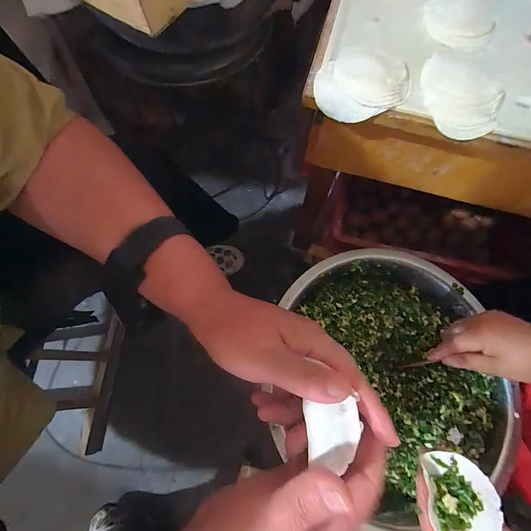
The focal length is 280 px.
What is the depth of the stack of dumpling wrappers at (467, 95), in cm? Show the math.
Endpoints: (457, 53), (457, 140)
Real size ≈ 9.3 cm
Size in pixels = 140 - 53 = 87 px
Depth = focal length × real size / size in pixels = 280 × 9.3 / 87 = 29.9 cm
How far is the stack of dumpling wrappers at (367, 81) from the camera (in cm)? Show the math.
Endpoints: (313, 85), (410, 85)
Real size ≈ 10.6 cm
Size in pixels = 410 - 313 = 97 px
Depth = focal length × real size / size in pixels = 280 × 10.6 / 97 = 30.6 cm
